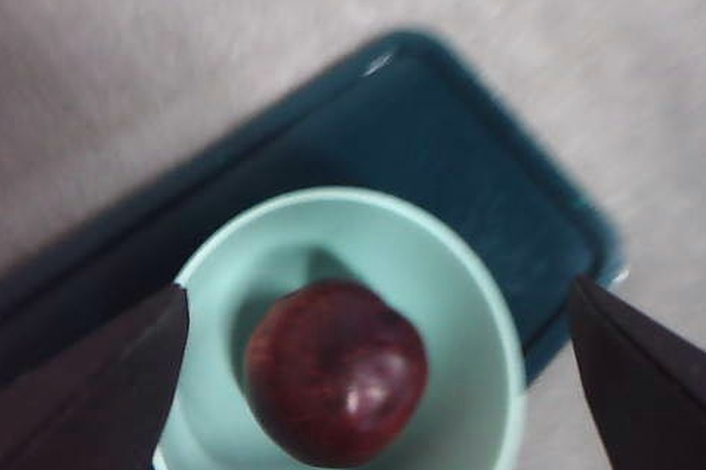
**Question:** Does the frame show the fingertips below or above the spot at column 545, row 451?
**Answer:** above

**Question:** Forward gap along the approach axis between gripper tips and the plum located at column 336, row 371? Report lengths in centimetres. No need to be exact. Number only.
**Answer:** 7

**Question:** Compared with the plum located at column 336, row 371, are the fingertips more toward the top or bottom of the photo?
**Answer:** top

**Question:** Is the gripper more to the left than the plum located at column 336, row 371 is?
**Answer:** no

